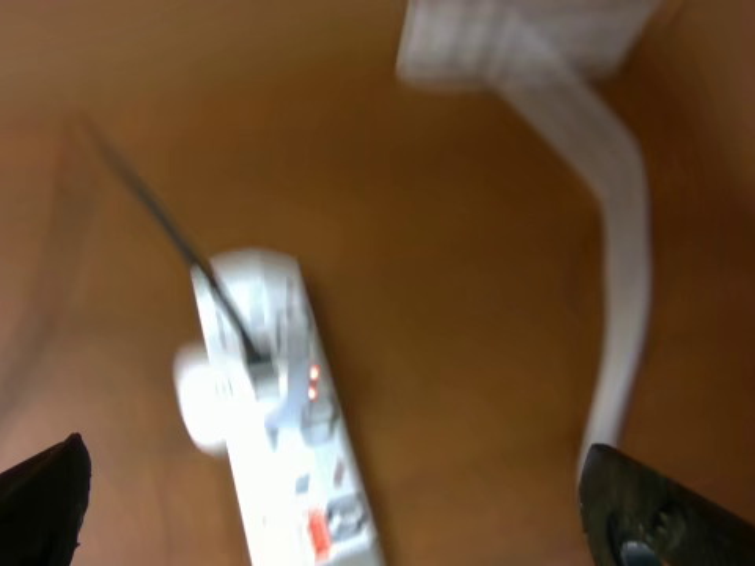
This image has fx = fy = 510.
the charger seen at <206, 406> depth along approach from the gripper tips (cm): 14.5
the charger seen at <206, 406> lateral offset relative to the gripper (cm; count right as positive): -6.8
